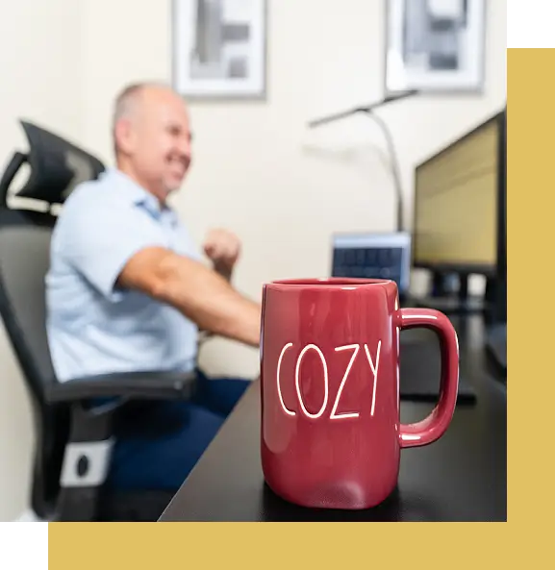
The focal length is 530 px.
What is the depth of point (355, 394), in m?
0.290
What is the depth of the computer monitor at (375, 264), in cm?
130.0
